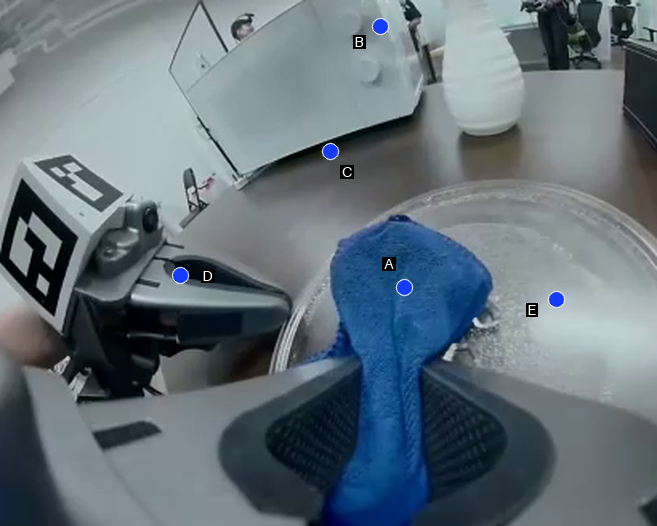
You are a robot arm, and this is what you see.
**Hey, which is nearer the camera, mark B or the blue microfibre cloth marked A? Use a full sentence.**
Of the blue microfibre cloth marked A and mark B, the one nearer the lens is the blue microfibre cloth marked A.

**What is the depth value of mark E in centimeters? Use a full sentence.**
The photo places mark E at a depth of 9.2 centimetres.

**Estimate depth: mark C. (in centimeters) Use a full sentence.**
The estimated depth of mark C from the camera is 44.7 centimetres.

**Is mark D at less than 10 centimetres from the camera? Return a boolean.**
False

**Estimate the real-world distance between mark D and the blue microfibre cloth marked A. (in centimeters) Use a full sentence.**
Going straight from mark D to the blue microfibre cloth marked A covers 16.4 centimetres.

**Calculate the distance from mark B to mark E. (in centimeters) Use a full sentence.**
The segment joining mark B and mark E has a length of 41.1 centimetres.

